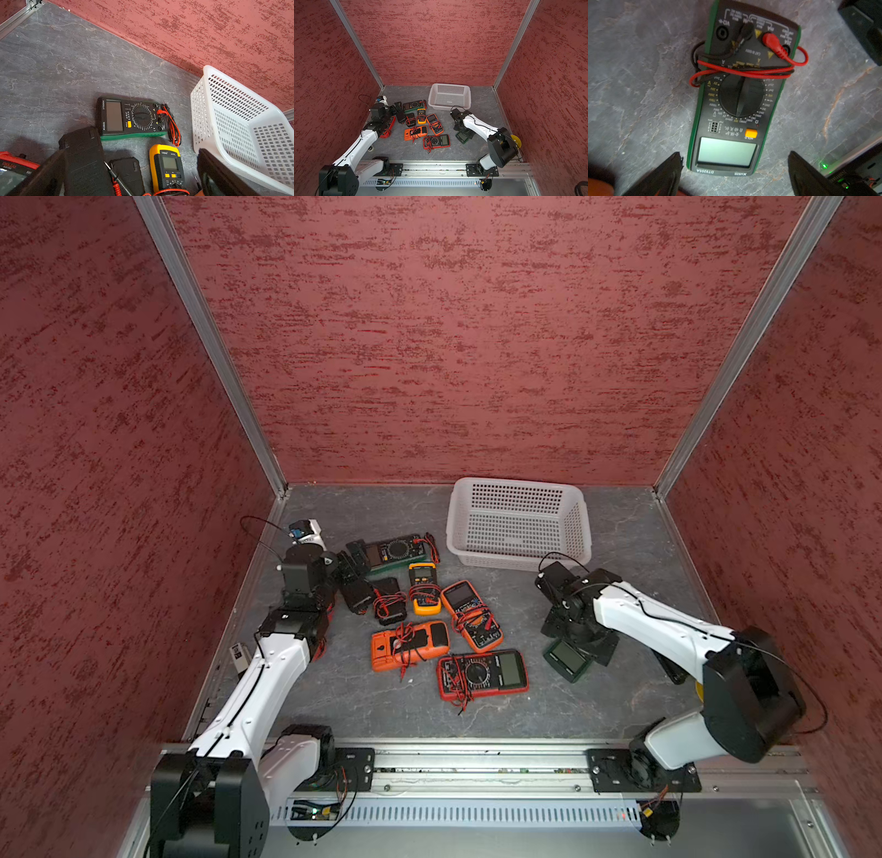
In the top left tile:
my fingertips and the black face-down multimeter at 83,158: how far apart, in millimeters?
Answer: 153 mm
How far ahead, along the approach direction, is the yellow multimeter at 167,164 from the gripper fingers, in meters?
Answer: 0.11 m
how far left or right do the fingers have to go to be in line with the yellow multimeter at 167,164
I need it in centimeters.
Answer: 7 cm to the right
